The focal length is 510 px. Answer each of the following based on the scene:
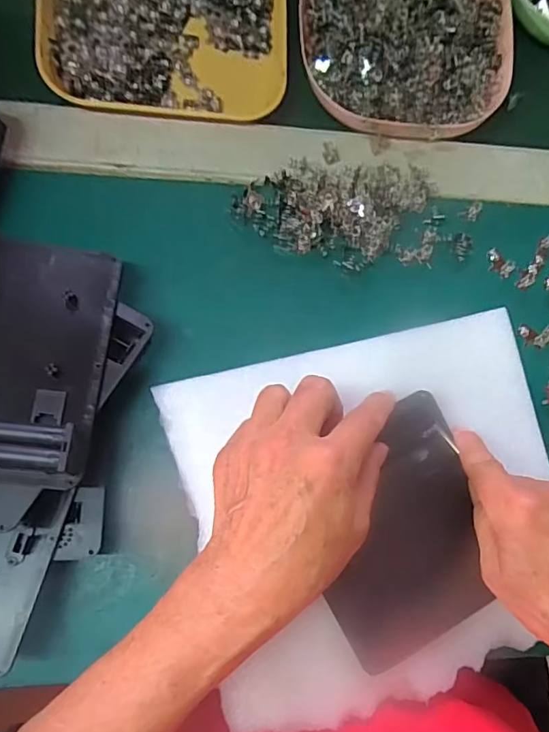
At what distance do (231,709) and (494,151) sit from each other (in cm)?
39.5

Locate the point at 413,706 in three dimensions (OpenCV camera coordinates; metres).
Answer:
(0.082, 0.205, 0.268)

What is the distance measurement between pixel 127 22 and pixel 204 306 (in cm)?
18.4

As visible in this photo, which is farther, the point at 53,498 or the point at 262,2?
the point at 262,2

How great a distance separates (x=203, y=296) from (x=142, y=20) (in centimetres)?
18.0

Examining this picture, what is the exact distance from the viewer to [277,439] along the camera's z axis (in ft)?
0.800

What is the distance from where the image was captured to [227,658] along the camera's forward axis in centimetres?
21.8

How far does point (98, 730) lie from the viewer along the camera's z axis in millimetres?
218

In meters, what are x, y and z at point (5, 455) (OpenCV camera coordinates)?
(-0.130, 0.047, 0.268)

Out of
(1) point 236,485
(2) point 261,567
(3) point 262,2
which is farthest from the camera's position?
(3) point 262,2

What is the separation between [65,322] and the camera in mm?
305

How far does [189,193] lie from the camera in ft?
1.155

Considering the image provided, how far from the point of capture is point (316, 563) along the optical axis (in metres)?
0.224

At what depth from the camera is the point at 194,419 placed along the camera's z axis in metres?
0.310

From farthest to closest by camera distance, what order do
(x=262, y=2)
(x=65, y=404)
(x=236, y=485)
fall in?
(x=262, y=2), (x=65, y=404), (x=236, y=485)

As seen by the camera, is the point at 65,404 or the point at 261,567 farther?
the point at 65,404

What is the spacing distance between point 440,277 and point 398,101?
0.367 ft

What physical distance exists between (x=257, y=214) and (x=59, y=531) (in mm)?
219

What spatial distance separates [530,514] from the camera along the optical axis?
0.223 metres

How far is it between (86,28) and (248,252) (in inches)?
6.59

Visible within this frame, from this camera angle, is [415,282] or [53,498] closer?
[53,498]

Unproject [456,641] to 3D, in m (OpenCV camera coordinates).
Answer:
(0.109, 0.166, 0.272)

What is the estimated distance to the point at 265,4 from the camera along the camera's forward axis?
387 millimetres
